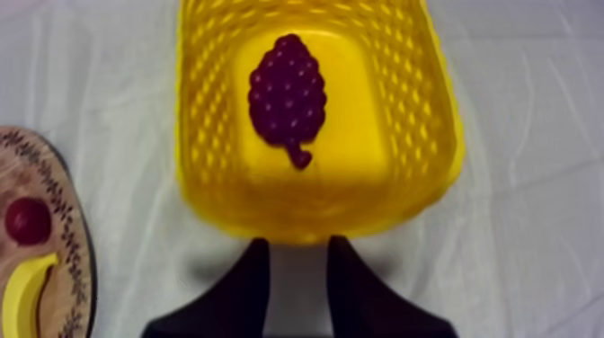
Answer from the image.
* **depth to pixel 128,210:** 28.8 cm
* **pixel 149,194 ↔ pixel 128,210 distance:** 2.7 cm
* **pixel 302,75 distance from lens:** 27.8 cm
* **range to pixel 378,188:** 29.8 cm
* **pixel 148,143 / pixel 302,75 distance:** 15.7 cm
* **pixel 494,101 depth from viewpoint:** 32.8 cm
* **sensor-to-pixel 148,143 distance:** 30.3 cm
